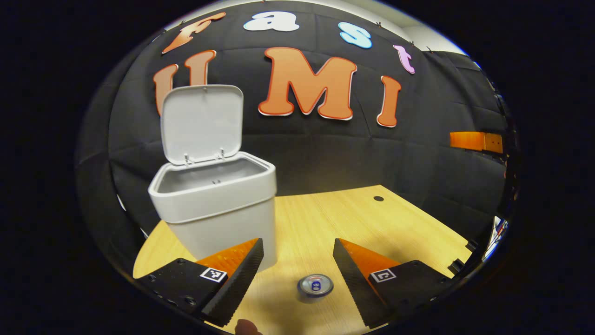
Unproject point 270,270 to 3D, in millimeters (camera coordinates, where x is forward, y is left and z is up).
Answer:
(336, 75, -318)

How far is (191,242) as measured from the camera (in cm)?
18.5

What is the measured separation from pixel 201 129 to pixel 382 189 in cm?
100.2

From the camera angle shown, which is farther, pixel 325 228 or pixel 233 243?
pixel 325 228

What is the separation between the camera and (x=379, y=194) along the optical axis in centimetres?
78.8

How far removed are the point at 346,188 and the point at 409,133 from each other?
60.9cm

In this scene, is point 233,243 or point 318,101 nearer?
point 233,243

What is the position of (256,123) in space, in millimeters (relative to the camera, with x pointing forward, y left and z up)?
(543, 158, 221)

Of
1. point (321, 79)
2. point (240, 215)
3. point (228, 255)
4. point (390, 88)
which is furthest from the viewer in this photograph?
point (390, 88)

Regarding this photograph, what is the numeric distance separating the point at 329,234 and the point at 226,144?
0.490 meters

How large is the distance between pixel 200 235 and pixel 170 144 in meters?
0.278

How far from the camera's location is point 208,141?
0.359m

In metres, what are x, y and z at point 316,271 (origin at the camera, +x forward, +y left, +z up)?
(0.336, -0.055, -0.319)

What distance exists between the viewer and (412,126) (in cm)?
72.8

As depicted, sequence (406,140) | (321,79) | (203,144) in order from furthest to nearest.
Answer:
(406,140)
(321,79)
(203,144)

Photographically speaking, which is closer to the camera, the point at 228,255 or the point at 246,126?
the point at 228,255

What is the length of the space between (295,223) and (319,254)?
0.191 metres

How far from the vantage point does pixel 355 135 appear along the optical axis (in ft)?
2.198

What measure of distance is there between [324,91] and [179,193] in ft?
2.016

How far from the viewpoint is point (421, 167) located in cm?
87.7

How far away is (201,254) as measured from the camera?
0.203 meters

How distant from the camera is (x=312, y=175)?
0.736 m

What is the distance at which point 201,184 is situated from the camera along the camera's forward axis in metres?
0.375
